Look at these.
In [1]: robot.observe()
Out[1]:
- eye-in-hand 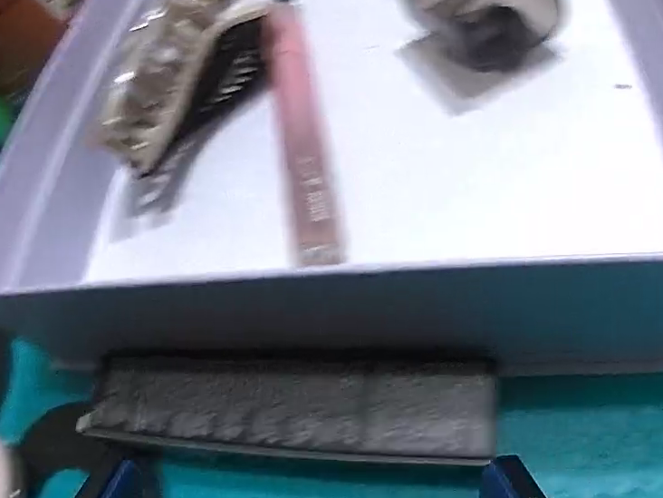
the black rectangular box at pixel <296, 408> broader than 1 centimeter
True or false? True
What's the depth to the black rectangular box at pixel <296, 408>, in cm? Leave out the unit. 13.7
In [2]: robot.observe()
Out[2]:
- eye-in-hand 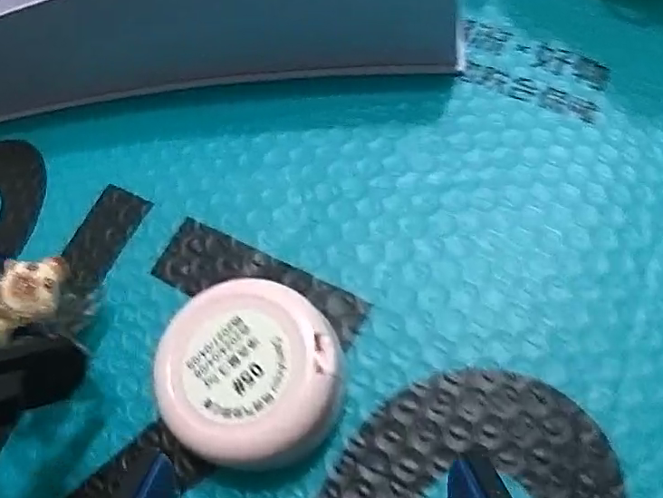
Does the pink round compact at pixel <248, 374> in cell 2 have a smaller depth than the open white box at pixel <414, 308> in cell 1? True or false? False
